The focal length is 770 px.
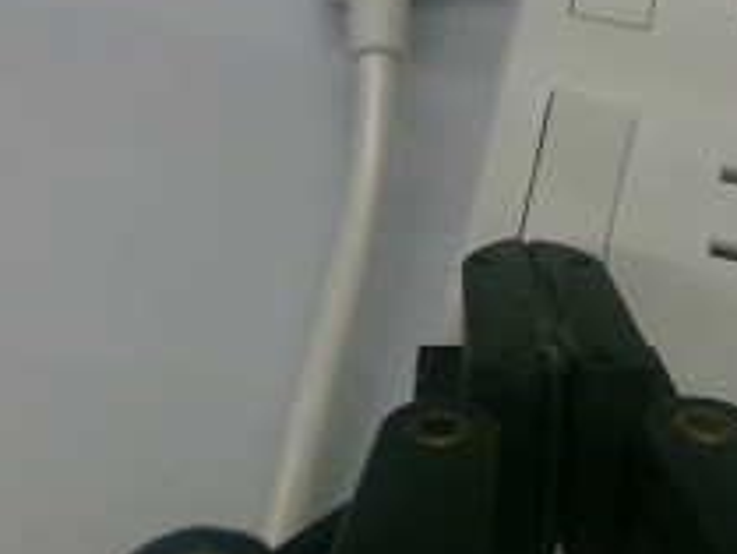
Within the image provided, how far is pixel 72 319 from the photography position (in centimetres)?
15.2

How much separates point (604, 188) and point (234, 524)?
0.086 meters

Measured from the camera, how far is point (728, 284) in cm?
11.3

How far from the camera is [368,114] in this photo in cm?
13.6

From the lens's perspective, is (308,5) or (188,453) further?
(308,5)

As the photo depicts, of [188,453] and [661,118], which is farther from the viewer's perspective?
[188,453]

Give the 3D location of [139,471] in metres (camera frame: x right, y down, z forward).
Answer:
(-0.040, 0.034, 0.143)

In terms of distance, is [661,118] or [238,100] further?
[238,100]

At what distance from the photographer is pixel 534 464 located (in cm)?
7.5

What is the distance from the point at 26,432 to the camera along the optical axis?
14.7cm

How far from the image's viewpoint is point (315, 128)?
15.6 cm

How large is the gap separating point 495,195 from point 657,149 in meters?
0.028

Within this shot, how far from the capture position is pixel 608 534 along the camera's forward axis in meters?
0.072

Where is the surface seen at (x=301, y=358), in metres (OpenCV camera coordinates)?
(-0.012, 0.015, 0.144)

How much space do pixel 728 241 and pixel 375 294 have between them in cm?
6.4

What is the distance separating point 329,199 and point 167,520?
6.5 centimetres

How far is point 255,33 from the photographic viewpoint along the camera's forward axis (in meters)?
0.163

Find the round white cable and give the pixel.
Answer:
(350, 231)

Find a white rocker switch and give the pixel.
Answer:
[576,174]
